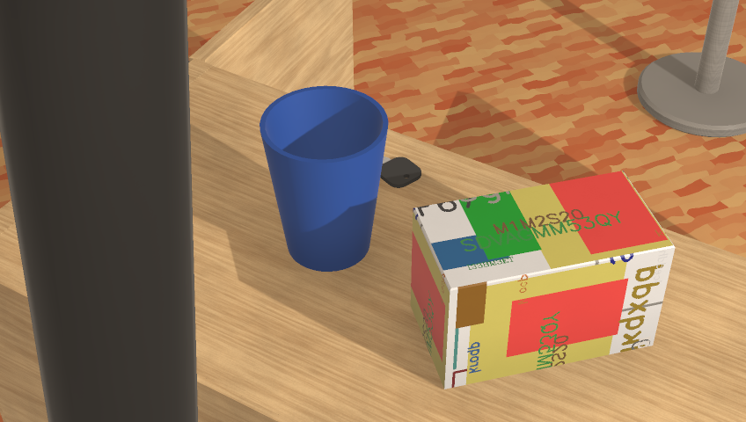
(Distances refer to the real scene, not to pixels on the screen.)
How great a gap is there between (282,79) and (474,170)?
0.270m

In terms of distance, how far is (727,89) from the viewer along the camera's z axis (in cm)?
117.1

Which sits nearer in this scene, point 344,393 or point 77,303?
point 77,303

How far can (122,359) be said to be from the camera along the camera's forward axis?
0.351 m

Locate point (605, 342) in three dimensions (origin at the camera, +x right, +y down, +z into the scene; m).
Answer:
(0.124, 0.070, 0.619)

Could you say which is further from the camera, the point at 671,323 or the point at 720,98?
the point at 720,98

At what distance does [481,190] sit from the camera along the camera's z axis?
73.3 centimetres

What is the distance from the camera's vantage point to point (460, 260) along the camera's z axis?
57.6 centimetres

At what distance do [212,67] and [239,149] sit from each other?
0.100 m

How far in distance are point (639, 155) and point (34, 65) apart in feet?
2.951

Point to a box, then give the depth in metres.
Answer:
(537, 277), 0.571 metres

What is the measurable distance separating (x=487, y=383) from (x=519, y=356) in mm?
23

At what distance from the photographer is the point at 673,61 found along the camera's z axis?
3.964 feet

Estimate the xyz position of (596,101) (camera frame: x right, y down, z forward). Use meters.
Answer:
(0.227, -0.111, 1.180)

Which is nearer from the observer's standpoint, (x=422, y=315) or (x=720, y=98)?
(x=422, y=315)

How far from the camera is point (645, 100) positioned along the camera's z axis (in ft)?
3.810

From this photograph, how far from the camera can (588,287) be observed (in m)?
0.586

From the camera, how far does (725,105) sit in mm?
1150
